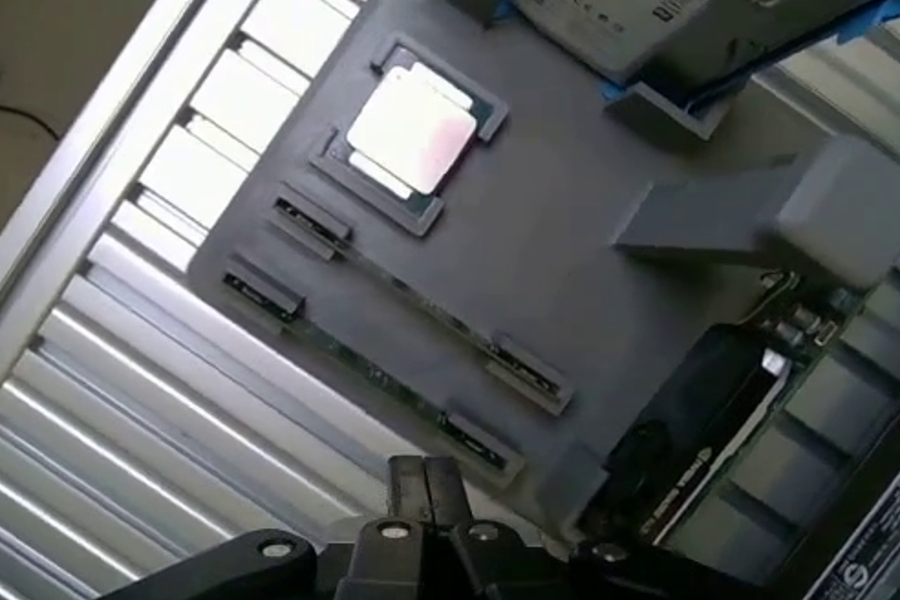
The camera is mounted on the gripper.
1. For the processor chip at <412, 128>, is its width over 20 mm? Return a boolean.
true
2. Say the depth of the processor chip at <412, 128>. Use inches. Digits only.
11.4
